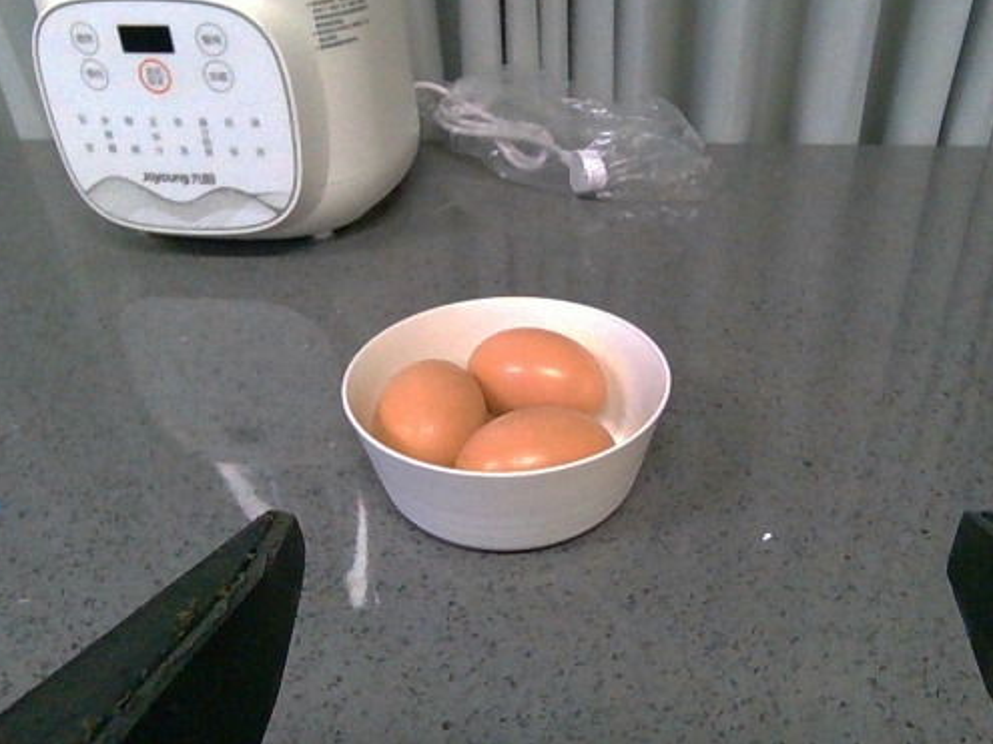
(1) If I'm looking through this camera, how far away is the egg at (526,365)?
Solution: 31.3 centimetres
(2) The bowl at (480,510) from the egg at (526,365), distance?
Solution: 7.3 centimetres
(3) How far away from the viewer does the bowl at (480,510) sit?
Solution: 25.8 centimetres
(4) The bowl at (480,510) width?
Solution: 11.0 centimetres
